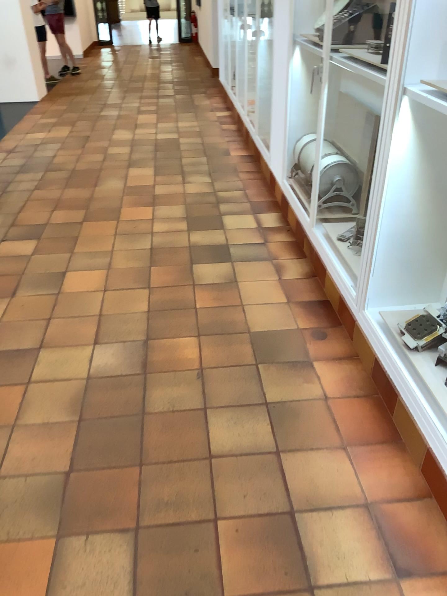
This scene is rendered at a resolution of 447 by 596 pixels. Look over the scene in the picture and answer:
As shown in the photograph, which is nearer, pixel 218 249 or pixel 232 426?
pixel 232 426

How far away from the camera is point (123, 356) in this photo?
2.33m

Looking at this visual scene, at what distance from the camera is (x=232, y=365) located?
2.26 metres

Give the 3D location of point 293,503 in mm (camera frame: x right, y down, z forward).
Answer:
(237, 707, 1663)

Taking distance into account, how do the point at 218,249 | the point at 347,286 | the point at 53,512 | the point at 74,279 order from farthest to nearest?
the point at 218,249 → the point at 74,279 → the point at 347,286 → the point at 53,512

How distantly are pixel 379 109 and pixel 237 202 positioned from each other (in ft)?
6.58

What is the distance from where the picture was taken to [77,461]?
5.97ft

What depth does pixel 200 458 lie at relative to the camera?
5.99ft

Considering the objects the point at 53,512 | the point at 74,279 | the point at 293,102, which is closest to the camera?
the point at 53,512

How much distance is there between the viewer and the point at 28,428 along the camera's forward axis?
6.42 ft

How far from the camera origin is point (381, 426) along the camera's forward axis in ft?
6.37

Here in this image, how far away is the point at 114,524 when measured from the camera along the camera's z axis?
1609 millimetres

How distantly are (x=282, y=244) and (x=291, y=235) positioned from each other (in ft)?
0.55

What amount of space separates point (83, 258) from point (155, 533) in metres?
1.97

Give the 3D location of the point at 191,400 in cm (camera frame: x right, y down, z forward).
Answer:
(-13, 46, 208)

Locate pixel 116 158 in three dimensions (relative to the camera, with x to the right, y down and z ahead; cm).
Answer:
(-105, -132, 492)

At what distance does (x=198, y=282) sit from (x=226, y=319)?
16.2 inches

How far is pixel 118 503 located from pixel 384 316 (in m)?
1.35

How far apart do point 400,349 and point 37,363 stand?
1606 millimetres

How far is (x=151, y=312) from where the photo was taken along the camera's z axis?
263 centimetres

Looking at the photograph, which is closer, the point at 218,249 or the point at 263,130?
the point at 218,249

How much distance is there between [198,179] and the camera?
439cm
